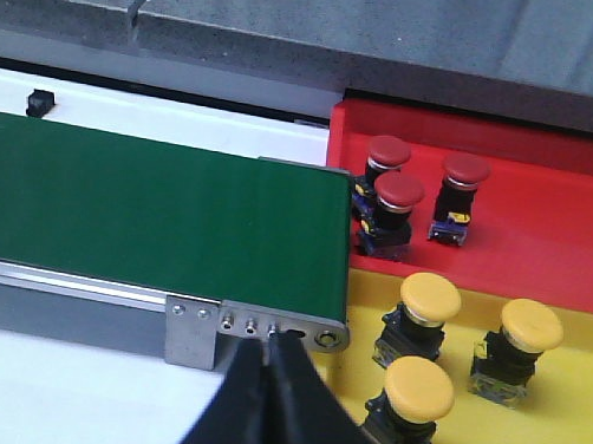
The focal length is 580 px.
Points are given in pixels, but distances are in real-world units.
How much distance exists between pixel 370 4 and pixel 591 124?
0.266 metres

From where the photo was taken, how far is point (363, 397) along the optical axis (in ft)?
1.290

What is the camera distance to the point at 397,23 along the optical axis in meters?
0.639

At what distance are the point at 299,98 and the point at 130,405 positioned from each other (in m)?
0.375

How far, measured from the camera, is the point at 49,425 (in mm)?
346

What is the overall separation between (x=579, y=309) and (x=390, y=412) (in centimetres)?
19.9

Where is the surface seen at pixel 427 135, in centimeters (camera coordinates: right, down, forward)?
(13.8, -9.2, 62.7)

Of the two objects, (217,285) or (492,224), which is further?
(492,224)

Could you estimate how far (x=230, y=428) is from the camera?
7.9 centimetres

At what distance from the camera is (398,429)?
0.327 meters

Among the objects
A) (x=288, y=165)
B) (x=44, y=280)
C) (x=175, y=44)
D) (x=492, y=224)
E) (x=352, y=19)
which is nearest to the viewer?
(x=44, y=280)

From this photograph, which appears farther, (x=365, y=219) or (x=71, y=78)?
(x=71, y=78)

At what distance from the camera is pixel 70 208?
38.6 cm

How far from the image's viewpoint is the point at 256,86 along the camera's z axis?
2.031 feet

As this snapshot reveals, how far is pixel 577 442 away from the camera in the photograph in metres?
0.393

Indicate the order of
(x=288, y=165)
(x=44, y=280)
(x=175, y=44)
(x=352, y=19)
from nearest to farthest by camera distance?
(x=44, y=280)
(x=288, y=165)
(x=175, y=44)
(x=352, y=19)

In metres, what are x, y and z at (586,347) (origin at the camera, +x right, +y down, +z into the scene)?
(0.216, 0.094, 0.452)

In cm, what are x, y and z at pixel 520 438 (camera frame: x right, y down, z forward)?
(14.5, 14.1, 38.9)

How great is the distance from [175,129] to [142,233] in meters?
0.243

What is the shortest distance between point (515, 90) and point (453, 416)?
331mm

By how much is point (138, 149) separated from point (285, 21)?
241 mm

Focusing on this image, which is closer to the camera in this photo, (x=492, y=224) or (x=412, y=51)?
(x=492, y=224)

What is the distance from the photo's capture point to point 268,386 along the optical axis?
91mm
